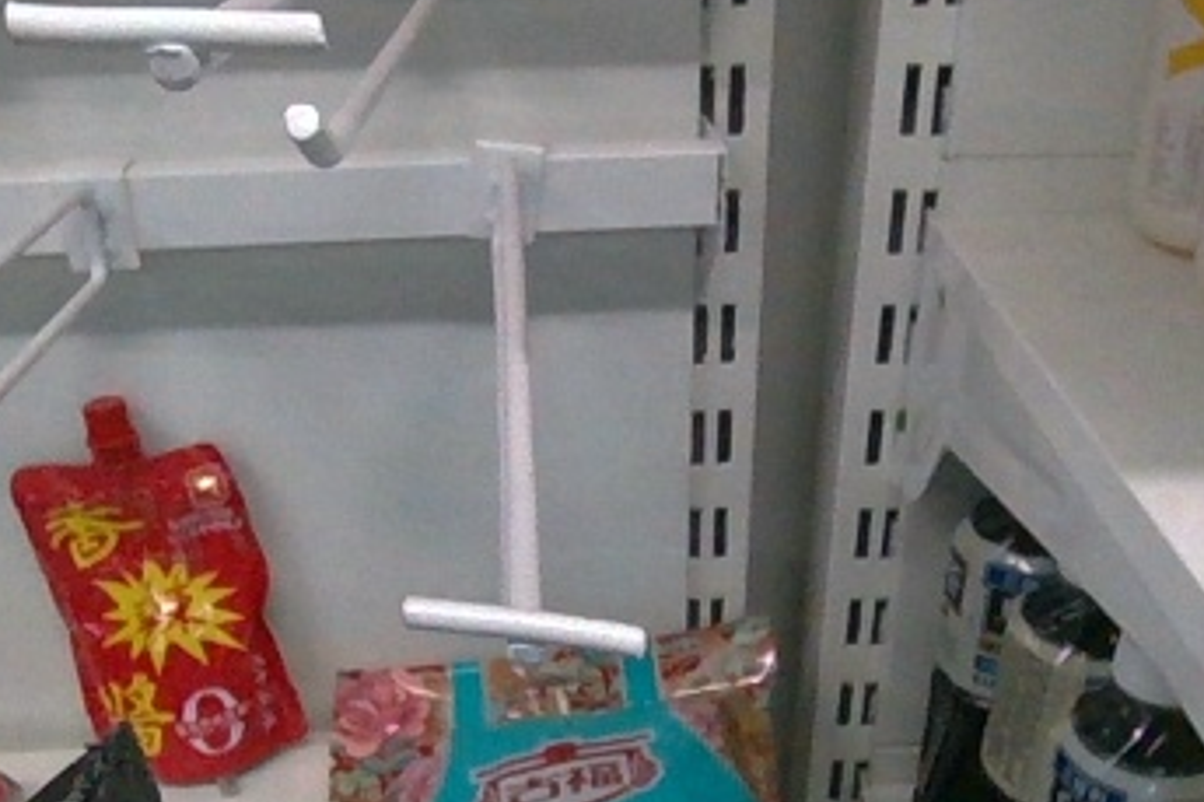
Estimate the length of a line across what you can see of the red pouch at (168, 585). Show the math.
True size ≈ 8.9 cm
Edge pixels: (64, 622), (262, 552)
Apparent size = √((262 − 64)² + (622 − 552)²) = 210 px
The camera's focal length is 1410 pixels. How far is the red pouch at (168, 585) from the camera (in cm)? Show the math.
Distance = focal length × true size / apparent size = 1410 × 8.9 / 210 = 59.8 cm
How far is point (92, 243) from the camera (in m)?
0.494
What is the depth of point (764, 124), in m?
0.548
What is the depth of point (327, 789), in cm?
62.2
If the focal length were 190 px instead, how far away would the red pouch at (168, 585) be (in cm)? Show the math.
Distance = focal length × true size / apparent size = 190 × 8.9 / 210 = 8.1 cm
